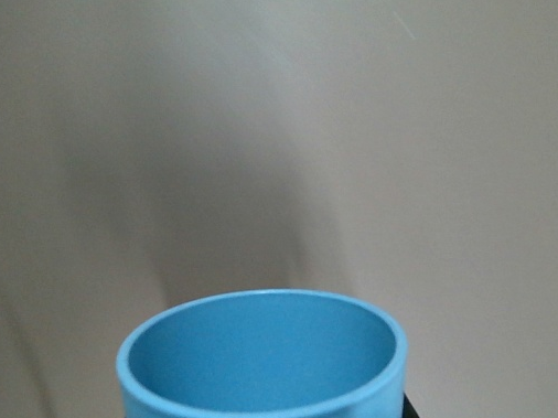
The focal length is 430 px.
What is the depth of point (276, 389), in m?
0.149
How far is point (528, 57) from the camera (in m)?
0.250
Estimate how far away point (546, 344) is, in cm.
24.3
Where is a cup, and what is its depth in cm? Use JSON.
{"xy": [263, 396], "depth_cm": 14.9}
